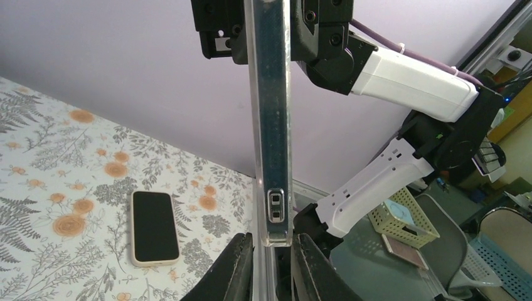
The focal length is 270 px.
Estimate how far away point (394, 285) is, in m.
0.699
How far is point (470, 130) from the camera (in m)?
0.358
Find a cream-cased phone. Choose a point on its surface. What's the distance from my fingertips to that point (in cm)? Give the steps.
Where the fingertips would meet: at (272, 247), depth ≈ 9.5 cm
Cream-cased phone: at (155, 227), depth ≈ 46.9 cm
Ahead = object depth - fingertip depth = 46.9 - 9.5 = 37.4 cm
Right of the fingertips ≈ -19.6 cm
Down from the fingertips ≈ 10.1 cm
Total distance = √(ahead² + right² + down²) = √(37.4² + (-19.6)² + 10.1²) = 43.4 cm
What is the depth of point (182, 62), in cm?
63.7
